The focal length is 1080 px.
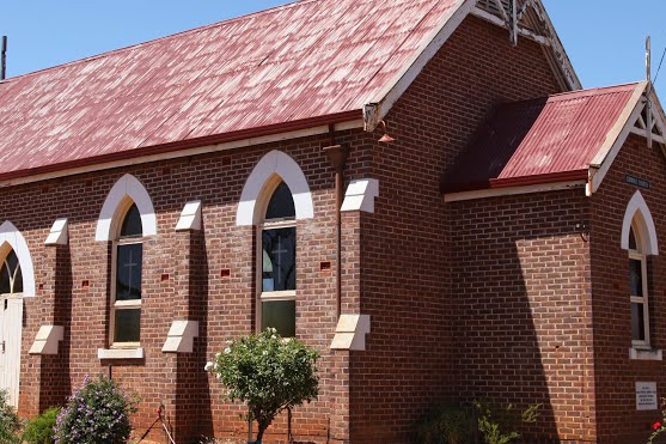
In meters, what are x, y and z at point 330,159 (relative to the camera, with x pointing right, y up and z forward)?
(-0.04, 0.94, 16.37)

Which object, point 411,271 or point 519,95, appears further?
point 519,95

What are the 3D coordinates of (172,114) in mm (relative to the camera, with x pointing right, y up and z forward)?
(-2977, 2000, 19973)

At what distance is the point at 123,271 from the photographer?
1964 centimetres

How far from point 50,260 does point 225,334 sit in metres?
4.63

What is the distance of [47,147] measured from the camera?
21946mm

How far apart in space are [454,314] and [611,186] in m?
3.15

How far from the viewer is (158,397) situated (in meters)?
18.1

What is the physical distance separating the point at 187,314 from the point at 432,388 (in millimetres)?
4164

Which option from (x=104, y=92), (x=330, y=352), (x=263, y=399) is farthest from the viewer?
(x=104, y=92)

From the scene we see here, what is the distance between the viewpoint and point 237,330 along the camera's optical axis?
57.1 feet

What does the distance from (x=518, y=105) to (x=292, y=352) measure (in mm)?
7444

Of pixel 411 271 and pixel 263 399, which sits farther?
pixel 411 271

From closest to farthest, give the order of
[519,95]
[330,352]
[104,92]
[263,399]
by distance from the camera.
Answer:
1. [263,399]
2. [330,352]
3. [519,95]
4. [104,92]

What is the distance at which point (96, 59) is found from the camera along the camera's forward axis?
27.0m

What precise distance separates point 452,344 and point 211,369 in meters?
3.87

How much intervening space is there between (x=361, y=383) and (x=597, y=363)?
3478 millimetres

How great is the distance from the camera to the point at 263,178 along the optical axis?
1728 cm

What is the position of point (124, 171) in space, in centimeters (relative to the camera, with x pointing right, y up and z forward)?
(-378, 91, 1954)

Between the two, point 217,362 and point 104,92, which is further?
point 104,92

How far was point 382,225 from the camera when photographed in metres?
16.2

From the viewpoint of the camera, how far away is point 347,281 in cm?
1578

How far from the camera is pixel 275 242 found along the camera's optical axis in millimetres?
17323
